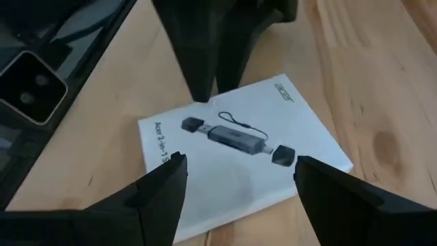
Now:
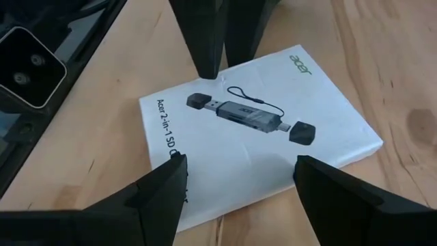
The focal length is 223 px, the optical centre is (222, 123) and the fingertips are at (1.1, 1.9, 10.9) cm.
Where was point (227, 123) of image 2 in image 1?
[217, 145]
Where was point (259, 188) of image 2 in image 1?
[244, 206]
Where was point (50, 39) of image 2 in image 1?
[53, 58]
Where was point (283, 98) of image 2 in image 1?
[267, 122]
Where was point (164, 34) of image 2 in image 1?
[159, 55]
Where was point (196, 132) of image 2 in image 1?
[188, 154]
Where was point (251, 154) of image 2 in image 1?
[238, 175]
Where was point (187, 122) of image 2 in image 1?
[181, 143]
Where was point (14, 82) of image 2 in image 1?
[20, 101]
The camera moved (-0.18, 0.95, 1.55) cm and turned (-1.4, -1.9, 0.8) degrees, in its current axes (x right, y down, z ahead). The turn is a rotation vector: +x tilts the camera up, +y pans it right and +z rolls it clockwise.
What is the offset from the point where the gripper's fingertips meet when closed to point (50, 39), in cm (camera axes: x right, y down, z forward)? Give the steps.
Same point in image 1: (53, 58)
Lens distortion: small
With the camera's turn undone = (53, 58) rotated by (1.4, 1.9, -0.8) degrees = (62, 56)
Shift in y = 56 - 39 = 17 px
Pixels from centre = 56 - 123 = -67 px
Depth = (focal length * move down - pixels from centre * move ahead) / shift = (223 * 0.95 - (-67) * 1.55) / 17 = (211.85 - (-103.85)) / 17 = 315.7 / 17 = 18.6 cm
Right of the camera ≈ -14.6 cm
Down from the camera ≈ -7.1 cm
Offset = (right, down, depth) - fingertips = (-14.6, -7.1, 18.6) - (1.1, 1.9, 10.9) = (-15.7, -9.0, 7.7) cm
Between the fingers? no
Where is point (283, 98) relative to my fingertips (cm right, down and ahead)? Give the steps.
Same point in image 1: (267, 122)
Lens distortion: small
With the camera's turn undone = (267, 122) rotated by (1.4, 1.9, -0.8) degrees = (275, 116)
Shift in y = 116 - 98 = 18 px
Pixels from centre = 116 - 123 = -7 px
Depth = (focal length * move down - pixels from centre * move ahead) / shift = (223 * 0.95 - (-7) * 1.55) / 18 = (211.85 - (-10.85)) / 18 = 222.7 / 18 = 12.4 cm
Right of the camera = (x - centre x) * depth / focal length = (283 - 222) * 12.4 / 223 = 3.4 cm
Down from the camera = (y - centre y) * depth / focal length = (98 - 123) * 12.4 / 223 = -1.4 cm
Offset = (right, down, depth) - fingertips = (3.4, -1.4, 12.4) - (1.1, 1.9, 10.9) = (2.3, -3.3, 1.5) cm
Between the fingers? no
